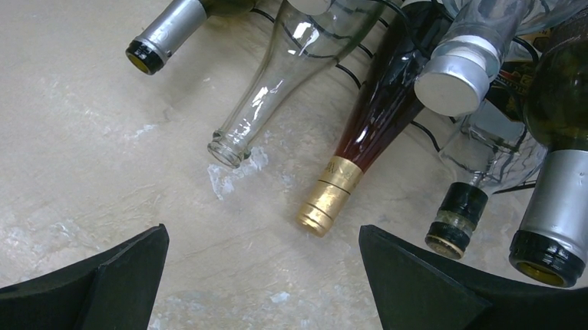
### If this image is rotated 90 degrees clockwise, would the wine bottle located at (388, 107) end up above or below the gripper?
below

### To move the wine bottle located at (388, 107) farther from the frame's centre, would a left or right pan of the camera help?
left

